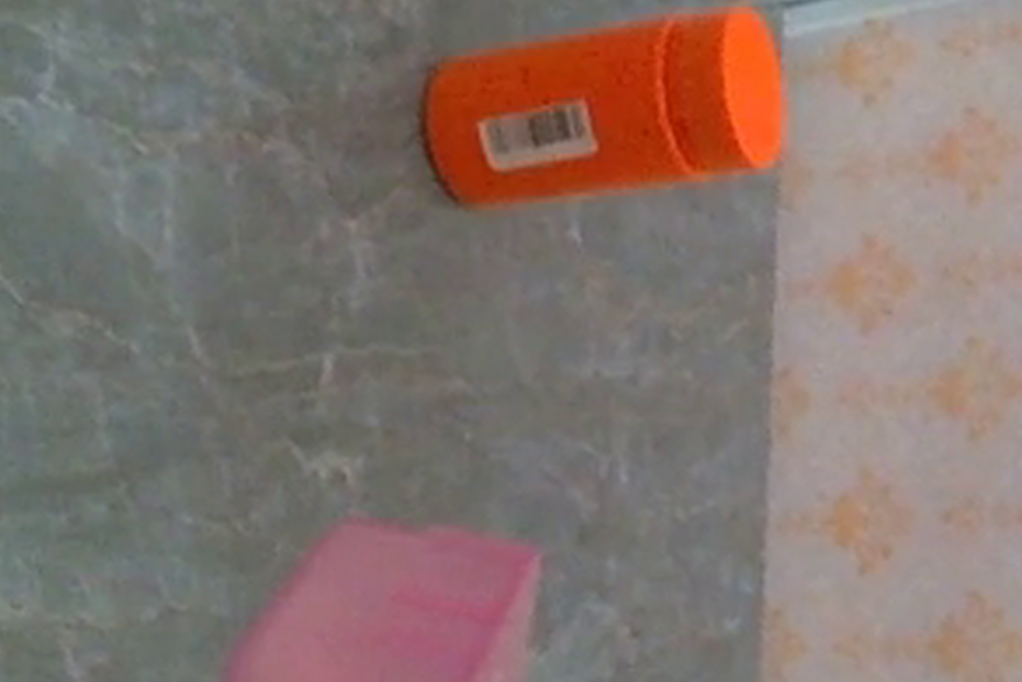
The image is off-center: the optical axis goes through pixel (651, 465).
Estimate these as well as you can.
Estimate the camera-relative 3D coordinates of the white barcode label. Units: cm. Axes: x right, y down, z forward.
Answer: (-3.1, -10.6, 43.6)
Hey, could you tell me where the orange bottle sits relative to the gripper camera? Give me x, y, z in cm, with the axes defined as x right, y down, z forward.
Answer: (-0.1, -11.0, 42.0)
